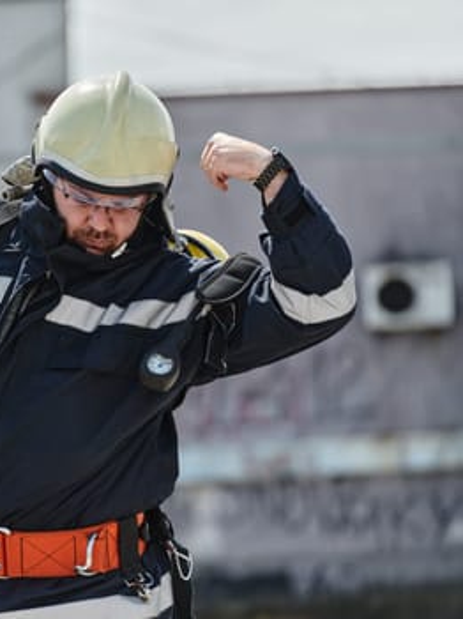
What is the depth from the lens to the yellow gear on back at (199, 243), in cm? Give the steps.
Opposite edges: (176, 236), (229, 256)
True size parallel to the image plane ≈ 13.2 cm
Apparent size = √((229 − 176)² + (256 − 236)²) = 57 px
Focal length ≈ 3230 px
Distance from the camera = focal length × true size ÷ apparent size = 3230 × 13.2 ÷ 57 = 748.0 cm
